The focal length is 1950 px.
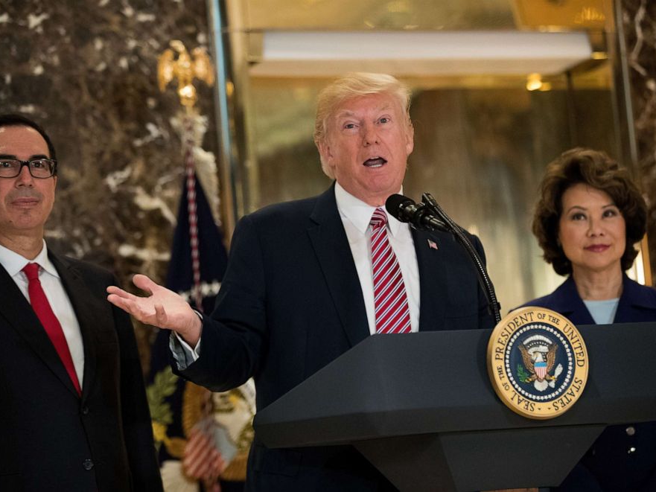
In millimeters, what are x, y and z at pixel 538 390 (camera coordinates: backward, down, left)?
(-3551, 263, -384)

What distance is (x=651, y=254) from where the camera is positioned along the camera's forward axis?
10.8 meters

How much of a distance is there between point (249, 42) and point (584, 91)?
225 centimetres

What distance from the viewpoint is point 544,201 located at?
23.9 ft

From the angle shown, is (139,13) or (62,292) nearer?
(62,292)

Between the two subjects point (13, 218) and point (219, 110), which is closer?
point (13, 218)

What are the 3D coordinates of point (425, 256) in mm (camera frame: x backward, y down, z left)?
(-5017, 27, -251)

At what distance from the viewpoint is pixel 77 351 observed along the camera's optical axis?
19.0 ft

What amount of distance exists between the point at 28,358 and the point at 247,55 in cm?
468

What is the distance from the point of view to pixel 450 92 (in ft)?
36.3

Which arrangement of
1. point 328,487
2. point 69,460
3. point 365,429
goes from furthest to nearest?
point 69,460 → point 328,487 → point 365,429

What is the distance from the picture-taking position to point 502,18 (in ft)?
35.6

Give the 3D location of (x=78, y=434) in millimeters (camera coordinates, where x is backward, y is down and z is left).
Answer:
(-5519, 535, 708)

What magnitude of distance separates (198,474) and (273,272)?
3.71m

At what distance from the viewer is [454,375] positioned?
3.50m

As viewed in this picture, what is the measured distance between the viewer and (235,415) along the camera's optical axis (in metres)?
8.56

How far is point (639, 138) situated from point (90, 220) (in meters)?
3.41

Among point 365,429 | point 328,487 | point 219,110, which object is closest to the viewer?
point 365,429

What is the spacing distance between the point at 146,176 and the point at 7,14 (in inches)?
40.4

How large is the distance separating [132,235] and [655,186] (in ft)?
10.5

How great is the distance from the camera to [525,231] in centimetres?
1110

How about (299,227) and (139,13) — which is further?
(139,13)

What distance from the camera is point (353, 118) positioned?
523 cm
